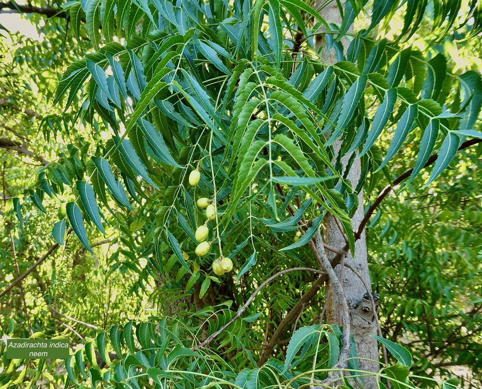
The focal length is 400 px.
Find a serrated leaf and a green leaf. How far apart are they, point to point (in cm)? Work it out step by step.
Serrated leaf: pixel (401, 132), depth: about 36.1 cm
Green leaf: pixel (348, 106), depth: about 36.6 cm
Difference across the image: about 5.3 cm
Depth difference = 36.6 - 36.1 = 0.5 cm
Total distance = sqrt(difference across the image^2 + depth difference^2) = sqrt(5.3^2 + 0.5^2) = 5.3 cm
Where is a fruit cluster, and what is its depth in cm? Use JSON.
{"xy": [204, 230], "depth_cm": 40.9}
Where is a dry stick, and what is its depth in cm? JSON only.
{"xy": [339, 298], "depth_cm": 47.9}
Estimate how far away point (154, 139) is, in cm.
40.5
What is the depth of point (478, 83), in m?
0.402
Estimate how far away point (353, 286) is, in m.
0.608
